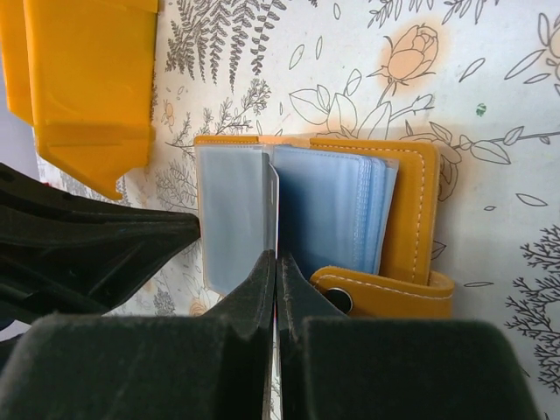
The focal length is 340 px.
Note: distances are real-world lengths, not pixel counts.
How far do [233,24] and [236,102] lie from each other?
41mm

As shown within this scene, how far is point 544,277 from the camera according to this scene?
0.328ft

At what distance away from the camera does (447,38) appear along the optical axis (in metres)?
0.110

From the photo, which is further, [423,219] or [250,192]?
[250,192]

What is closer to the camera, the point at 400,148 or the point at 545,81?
the point at 545,81

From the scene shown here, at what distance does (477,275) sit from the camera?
0.114 meters

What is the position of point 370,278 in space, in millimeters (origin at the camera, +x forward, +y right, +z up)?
(108, 28, -21)

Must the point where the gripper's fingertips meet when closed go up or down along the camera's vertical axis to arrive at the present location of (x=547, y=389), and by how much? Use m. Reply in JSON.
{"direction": "down", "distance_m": 0.034}

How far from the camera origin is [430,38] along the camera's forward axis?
113 mm

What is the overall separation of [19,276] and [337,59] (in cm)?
19.2

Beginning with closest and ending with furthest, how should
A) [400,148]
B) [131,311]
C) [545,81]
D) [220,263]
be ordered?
[545,81]
[400,148]
[220,263]
[131,311]

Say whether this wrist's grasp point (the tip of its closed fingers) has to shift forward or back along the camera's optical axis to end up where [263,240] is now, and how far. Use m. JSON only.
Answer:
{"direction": "forward", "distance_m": 0.026}

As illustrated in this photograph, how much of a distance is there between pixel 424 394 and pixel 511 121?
0.328ft

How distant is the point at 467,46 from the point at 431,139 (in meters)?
0.030

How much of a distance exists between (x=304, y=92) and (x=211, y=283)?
13.1cm

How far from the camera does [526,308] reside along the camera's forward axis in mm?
105

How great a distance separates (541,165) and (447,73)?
40mm

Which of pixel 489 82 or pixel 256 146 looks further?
pixel 256 146

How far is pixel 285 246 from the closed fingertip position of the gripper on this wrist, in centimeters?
0.7

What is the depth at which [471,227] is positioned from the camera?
0.113 meters

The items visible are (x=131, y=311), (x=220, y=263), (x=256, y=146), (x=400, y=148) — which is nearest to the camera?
(x=400, y=148)

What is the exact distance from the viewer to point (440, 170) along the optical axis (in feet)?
0.370

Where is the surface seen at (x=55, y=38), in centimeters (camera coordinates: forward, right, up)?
(20.2, -13.4, 10.4)

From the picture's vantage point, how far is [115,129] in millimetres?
250

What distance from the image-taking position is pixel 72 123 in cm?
22.7

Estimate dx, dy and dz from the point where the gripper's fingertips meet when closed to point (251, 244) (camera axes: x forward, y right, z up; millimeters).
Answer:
(37, -14, 3)

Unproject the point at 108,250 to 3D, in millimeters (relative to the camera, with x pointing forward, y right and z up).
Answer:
(210, -106, -23)
